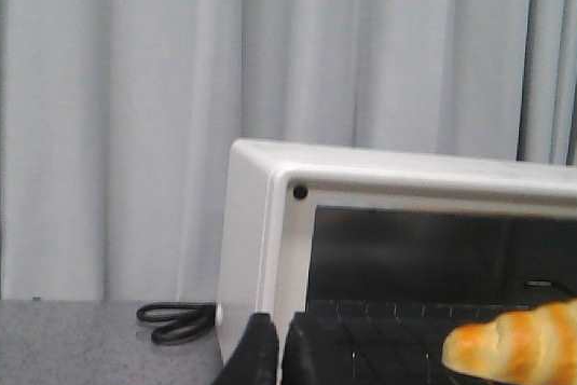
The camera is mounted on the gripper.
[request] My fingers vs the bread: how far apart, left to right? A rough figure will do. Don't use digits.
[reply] sixteen centimetres right
